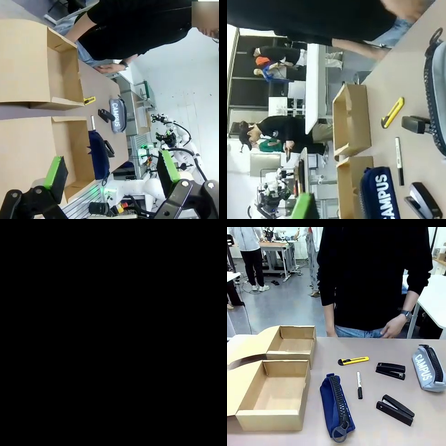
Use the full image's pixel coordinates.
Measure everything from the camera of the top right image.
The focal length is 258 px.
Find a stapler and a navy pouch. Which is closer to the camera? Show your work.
Stapler: pixel (424, 203), depth ≈ 55.2 cm
Navy pouch: pixel (382, 202), depth ≈ 72.5 cm
Comparison: 55.2 < 72.5
Closer: stapler
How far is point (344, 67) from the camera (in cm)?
443.9
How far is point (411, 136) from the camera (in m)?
0.662
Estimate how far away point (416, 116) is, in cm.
63.3
